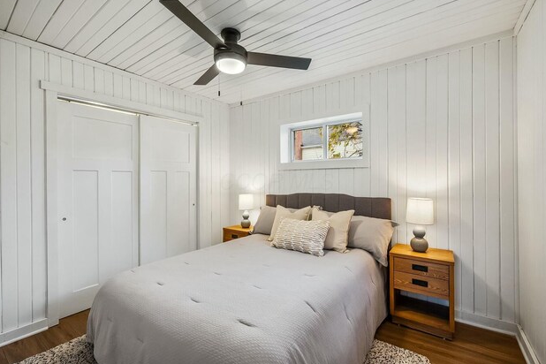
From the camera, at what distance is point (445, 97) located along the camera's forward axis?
246 centimetres

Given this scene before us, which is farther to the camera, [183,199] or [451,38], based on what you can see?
[183,199]

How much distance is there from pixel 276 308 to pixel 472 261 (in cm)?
204

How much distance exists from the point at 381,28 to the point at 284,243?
2.04 meters

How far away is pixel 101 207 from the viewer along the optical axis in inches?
113

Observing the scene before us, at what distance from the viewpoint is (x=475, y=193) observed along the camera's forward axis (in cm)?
233

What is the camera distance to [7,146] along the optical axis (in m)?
2.23

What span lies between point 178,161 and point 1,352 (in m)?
2.38

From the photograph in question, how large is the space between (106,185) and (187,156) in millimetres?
1094

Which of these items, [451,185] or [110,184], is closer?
[451,185]

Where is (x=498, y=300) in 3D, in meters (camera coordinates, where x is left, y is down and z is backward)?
(-1.95, 1.02, -2.24)

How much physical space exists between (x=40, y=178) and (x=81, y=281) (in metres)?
1.11

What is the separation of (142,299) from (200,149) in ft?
8.44

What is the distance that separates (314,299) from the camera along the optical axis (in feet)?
4.96

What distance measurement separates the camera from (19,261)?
2.31 m

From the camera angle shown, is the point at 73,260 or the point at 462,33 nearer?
the point at 462,33

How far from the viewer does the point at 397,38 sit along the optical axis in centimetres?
227

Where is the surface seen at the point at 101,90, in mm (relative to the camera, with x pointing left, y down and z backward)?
(1834, -978, -2817)

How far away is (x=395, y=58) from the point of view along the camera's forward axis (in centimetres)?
264

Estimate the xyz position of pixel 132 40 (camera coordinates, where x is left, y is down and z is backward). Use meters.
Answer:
(1.23, -1.25, -2.32)

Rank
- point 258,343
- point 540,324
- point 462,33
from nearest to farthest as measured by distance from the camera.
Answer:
point 258,343 < point 540,324 < point 462,33

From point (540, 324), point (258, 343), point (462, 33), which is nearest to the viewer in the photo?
point (258, 343)

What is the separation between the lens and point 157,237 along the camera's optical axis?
133 inches
